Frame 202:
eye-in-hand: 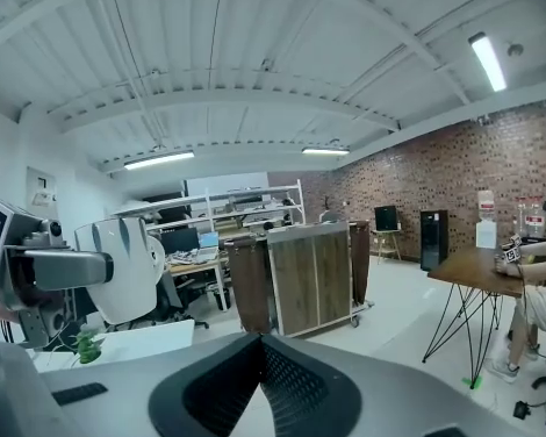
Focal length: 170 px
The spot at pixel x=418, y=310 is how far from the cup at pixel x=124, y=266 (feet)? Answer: Approximately 8.2 ft.
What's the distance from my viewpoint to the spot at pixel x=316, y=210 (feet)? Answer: Approximately 20.5 ft.
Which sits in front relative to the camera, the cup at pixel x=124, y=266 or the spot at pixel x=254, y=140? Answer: The cup at pixel x=124, y=266, by the look of it.
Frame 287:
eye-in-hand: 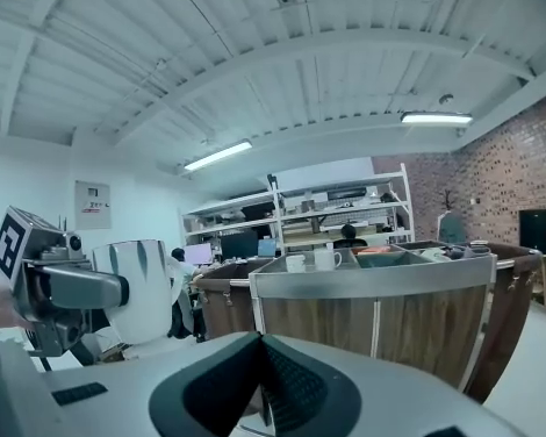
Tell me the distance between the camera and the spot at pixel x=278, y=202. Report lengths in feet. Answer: I'd say 8.8 ft.
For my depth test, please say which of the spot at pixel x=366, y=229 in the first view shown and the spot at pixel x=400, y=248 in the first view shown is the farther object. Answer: That would be the spot at pixel x=400, y=248 in the first view shown.
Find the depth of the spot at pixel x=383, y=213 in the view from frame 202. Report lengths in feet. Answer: Looks like 10.9 ft.
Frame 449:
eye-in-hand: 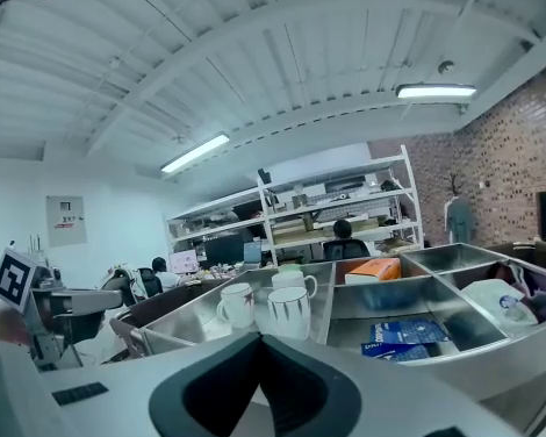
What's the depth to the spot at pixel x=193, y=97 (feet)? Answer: Roughly 5.8 ft from the viewpoint.
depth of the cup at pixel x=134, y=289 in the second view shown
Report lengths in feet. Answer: It's 0.4 ft away.
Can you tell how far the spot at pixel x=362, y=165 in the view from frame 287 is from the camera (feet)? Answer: It's about 19.2 ft away.
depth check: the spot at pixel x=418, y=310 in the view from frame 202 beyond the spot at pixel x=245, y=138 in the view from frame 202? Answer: No
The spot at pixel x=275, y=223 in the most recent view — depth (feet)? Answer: Maybe 8.0 ft.
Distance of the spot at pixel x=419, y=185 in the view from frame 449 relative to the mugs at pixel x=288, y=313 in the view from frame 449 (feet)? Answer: ~17.8 ft
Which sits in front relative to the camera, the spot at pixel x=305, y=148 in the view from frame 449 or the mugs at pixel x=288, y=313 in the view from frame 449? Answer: The nearer one is the mugs at pixel x=288, y=313 in the view from frame 449.
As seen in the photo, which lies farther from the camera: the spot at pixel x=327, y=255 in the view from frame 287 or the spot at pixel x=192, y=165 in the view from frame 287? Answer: The spot at pixel x=192, y=165 in the view from frame 287.
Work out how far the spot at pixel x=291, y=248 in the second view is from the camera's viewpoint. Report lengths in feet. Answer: Maybe 10.1 ft.
